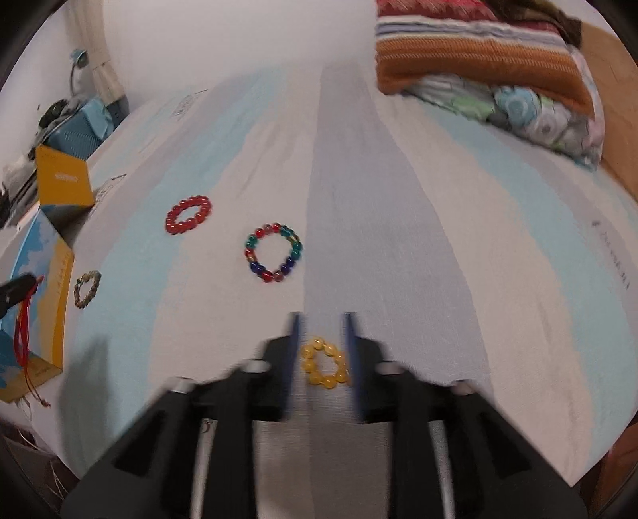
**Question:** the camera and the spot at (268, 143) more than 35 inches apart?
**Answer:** no

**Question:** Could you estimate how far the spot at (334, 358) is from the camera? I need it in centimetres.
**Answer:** Estimated at 17.0 centimetres.

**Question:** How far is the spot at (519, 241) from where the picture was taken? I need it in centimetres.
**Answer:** Maybe 22.6 centimetres.

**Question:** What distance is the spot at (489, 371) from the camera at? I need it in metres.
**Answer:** I'd estimate 0.150 metres.

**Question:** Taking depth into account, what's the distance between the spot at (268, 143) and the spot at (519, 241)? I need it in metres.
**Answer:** Around 0.430 metres, point to point.

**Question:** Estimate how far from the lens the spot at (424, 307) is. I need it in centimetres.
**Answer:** Estimated at 19.1 centimetres.

